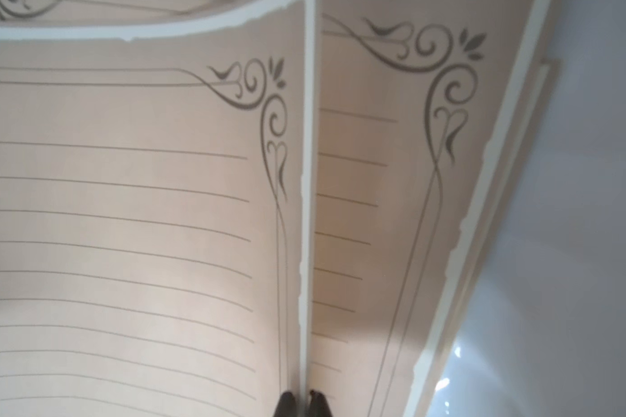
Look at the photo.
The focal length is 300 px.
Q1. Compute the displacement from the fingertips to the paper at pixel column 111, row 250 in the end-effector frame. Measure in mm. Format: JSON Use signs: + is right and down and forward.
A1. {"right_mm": -71, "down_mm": -32, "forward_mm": 35}

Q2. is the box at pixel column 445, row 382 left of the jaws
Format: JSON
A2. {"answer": false}

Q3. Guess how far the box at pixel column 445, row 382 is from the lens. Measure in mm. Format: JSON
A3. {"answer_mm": 106}

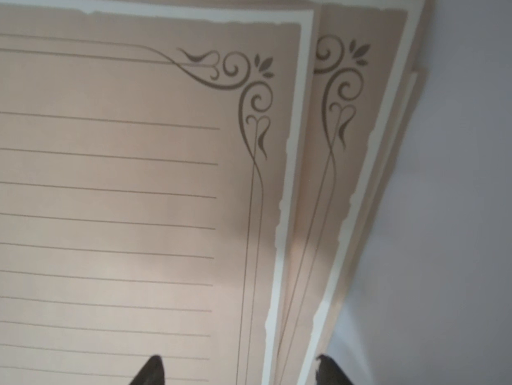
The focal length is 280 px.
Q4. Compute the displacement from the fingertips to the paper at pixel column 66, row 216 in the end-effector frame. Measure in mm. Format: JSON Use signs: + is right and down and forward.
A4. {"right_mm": -69, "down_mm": -36, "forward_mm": 34}

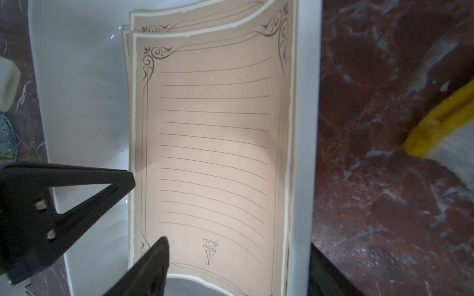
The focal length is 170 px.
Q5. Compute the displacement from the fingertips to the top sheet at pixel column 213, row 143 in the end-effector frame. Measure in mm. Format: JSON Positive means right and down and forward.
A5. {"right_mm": -19, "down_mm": -21, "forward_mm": 83}

